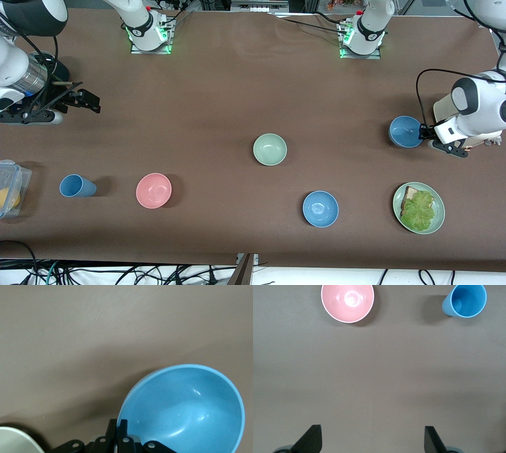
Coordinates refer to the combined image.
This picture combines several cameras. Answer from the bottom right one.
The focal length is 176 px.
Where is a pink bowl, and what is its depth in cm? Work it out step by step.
Pixel: (347, 295)
Edge pixels: (321, 295), (374, 295)
Size in the image = 374 - 321 = 53 px
Real size ≈ 13.5 cm
Distance from the camera = focal length · real size / size in the image = 176 · 13.5 / 53 = 44.8 cm
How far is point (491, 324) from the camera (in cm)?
49.9
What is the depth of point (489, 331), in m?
0.503
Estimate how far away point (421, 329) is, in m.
0.506
